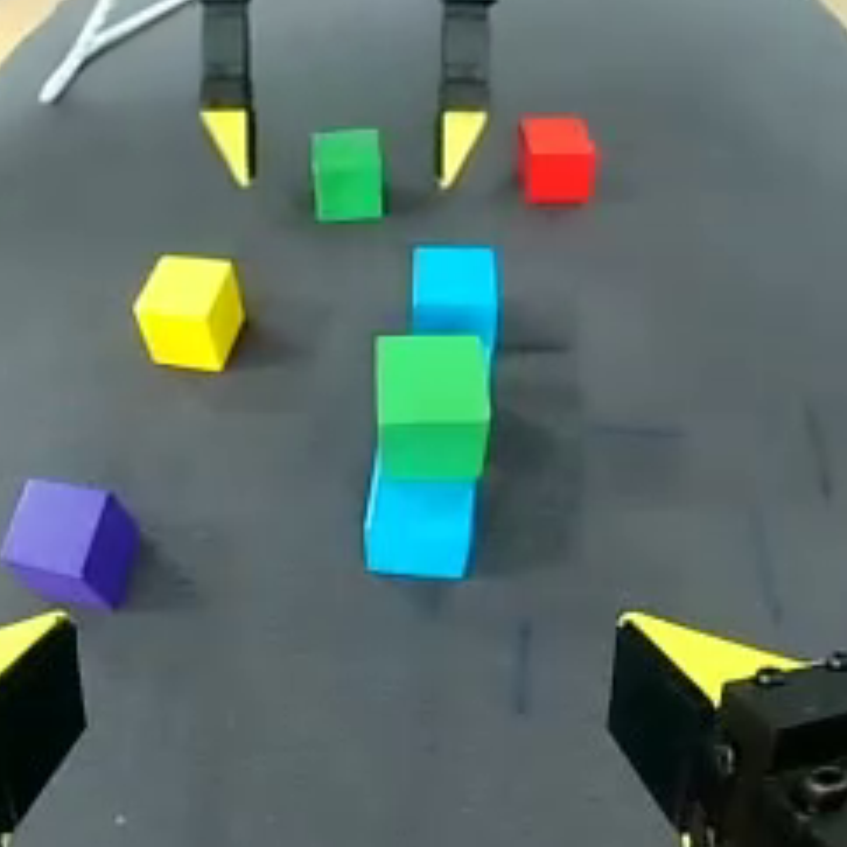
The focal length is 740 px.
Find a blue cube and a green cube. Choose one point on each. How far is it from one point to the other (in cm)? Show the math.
Blue cube: at (414, 516), depth: about 20.8 cm
Green cube: at (432, 376), depth: about 19.7 cm
Offset in the image plane: about 4.0 cm
Depth offset = 20.8 - 19.7 = 1.1 cm
Distance = sqrt(offset in the image plane^2 + depth offset^2) = sqrt(4.0^2 + 1.1^2) = 4.1 cm
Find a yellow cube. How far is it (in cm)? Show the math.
Position in the image: (190, 302)
Opposite edges: (134, 313), (243, 313)
Span in pixels = 243 - 134 = 109 px
Real span: about 4.2 cm
Depth = focal length * real span / span in pixels = 740 * 4.2 / 109 = 28.5 cm
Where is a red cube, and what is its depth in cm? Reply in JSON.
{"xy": [554, 145], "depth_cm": 32.1}
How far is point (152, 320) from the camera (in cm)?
26.5
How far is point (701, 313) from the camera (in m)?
0.29
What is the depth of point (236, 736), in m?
0.19
